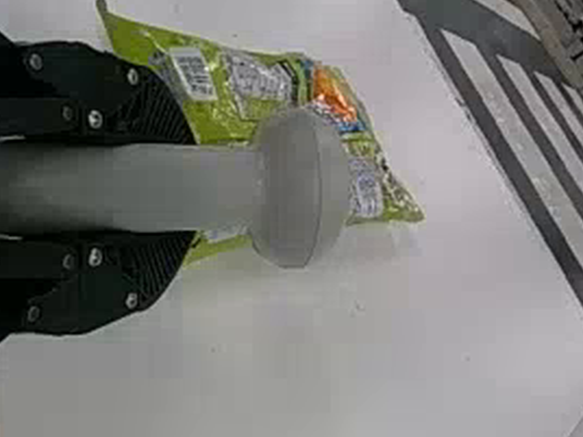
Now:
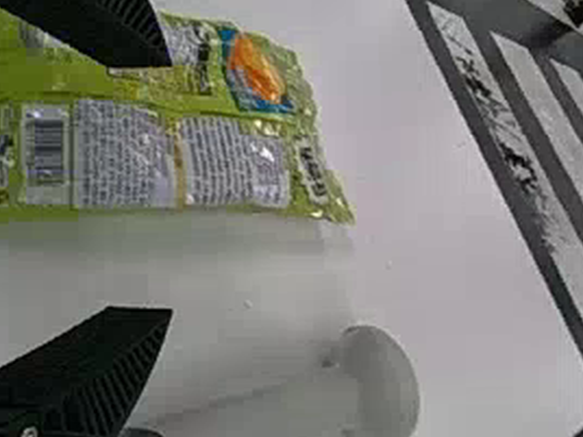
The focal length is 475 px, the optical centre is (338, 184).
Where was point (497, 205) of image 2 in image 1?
[509, 201]
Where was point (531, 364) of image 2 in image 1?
[558, 338]
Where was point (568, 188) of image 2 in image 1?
[521, 175]
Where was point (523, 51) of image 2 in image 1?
[470, 46]
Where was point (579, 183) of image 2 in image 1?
[530, 170]
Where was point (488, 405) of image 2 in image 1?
[535, 375]
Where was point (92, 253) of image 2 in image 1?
[240, 270]
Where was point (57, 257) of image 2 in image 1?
[217, 276]
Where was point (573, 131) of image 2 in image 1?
[521, 122]
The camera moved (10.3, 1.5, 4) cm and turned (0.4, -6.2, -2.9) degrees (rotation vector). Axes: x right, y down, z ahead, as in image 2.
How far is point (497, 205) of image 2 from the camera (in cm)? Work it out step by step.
In image 1: (509, 201)
Lens distortion: small
Without the rotation = (509, 201) rotated by (-0.4, 6.2, 2.9) degrees = (568, 216)
Parallax in x = 568 − 497 = 71 px
Pixels from centre = 568 − 338 = 230 px
Depth = (focal length × move right − pixels from centre × move ahead) ÷ parallax = (475 × 10.3 − 230 × 4) ÷ 71 = (4892.5 − 920) ÷ 71 = 3972.5 ÷ 71 = 56.0 cm
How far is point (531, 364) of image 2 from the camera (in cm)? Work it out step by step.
In image 1: (558, 338)
Lens distortion: small
Without the rotation = (558, 338) rotated by (-0.4, 6.2, 2.9) degrees = (616, 364)
Parallax in x = 616 − 531 = 85 px
Pixels from centre = 616 − 338 = 278 px
Depth = (focal length × move right − pixels from centre × move ahead) ÷ parallax = (475 × 10.3 − 278 × 4) ÷ 85 = (4892.5 − 1112) ÷ 85 = 3780.5 ÷ 85 = 44.5 cm
